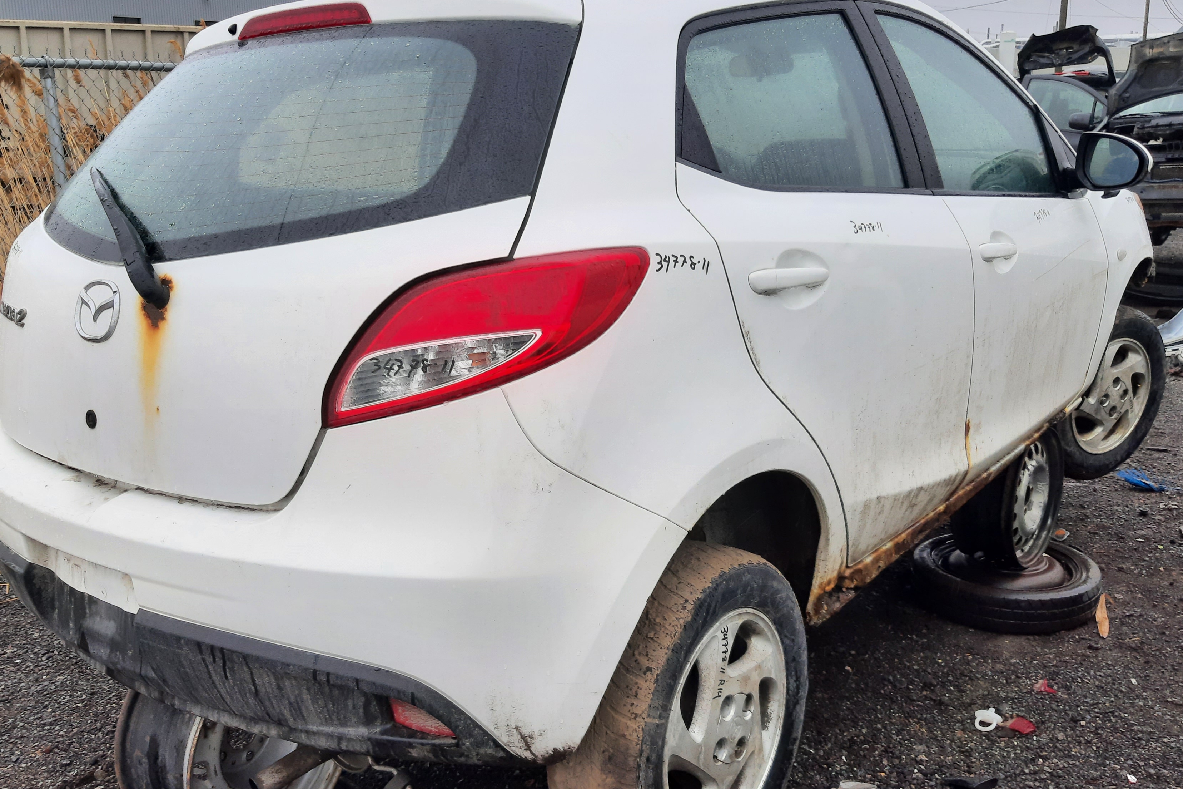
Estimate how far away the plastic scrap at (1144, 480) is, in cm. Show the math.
Edges: (1116, 470), (1169, 490)
True size ≈ 21.9 cm
Size in the image = sqrt((1169 - 1116)^2 + (490 - 470)^2) = 57 px
Focal length ≈ 1070 px
Depth = focal length * true size / size in the image = 1070 * 21.9 / 57 = 411.1 cm
